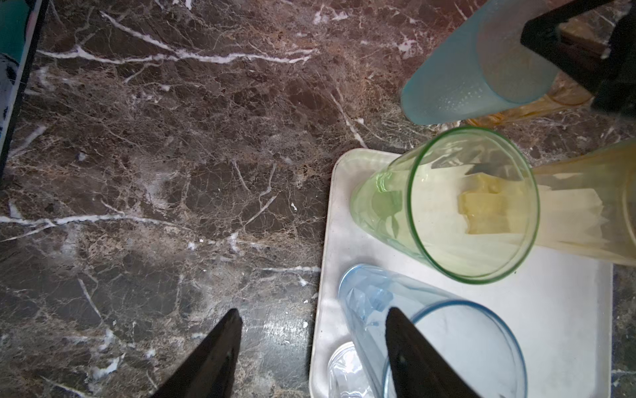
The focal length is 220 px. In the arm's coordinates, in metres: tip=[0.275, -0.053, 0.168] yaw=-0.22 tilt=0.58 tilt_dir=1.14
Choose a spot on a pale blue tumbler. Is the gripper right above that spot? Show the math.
Pale blue tumbler: at (480, 75)
Going straight down, the gripper lands at: (289, 256)
Offset right in the picture ≈ 0.138 m
Offset up in the picture ≈ 0.142 m
Picture right, in the arm's axes = (cos(yaw), sin(yaw)) = (cos(-0.22), sin(-0.22)) = (0.976, -0.218)
Picture up, in the arm's axes = (-sin(yaw), cos(yaw)) = (0.218, 0.976)
Move = offset right * picture right + offset up * picture up = 0.138 * (0.976, -0.218) + 0.142 * (0.218, 0.976) = (0.166, 0.109) m
Goal = tip + move = (0.275, -0.053) + (0.166, 0.109) = (0.441, 0.056) m
Length of the move = sqrt(0.166^2 + 0.109^2) = 0.199 m
Lined up (within 0.02 m)? 0.199 >= 0.02, so no
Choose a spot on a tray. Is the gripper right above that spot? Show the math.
Tray: at (553, 300)
Going straight down, the gripper lands at: (289, 256)
Offset right in the picture ≈ 0.339 m
Offset up in the picture ≈ -0.060 m
Picture right, in the arm's axes = (cos(yaw), sin(yaw)) = (cos(-0.22), sin(-0.22)) = (0.976, -0.218)
Picture up, in the arm's axes = (-sin(yaw), cos(yaw)) = (0.218, 0.976)
Move = offset right * picture right + offset up * picture up = 0.339 * (0.976, -0.218) + (-0.060) * (0.218, 0.976) = (0.318, -0.132) m
Goal = tip + move = (0.275, -0.053) + (0.318, -0.132) = (0.593, -0.185) m
Length of the move = sqrt(0.318^2 + (-0.132)^2) = 0.344 m
Lined up (within 0.02 m)? 0.344 >= 0.02, so no
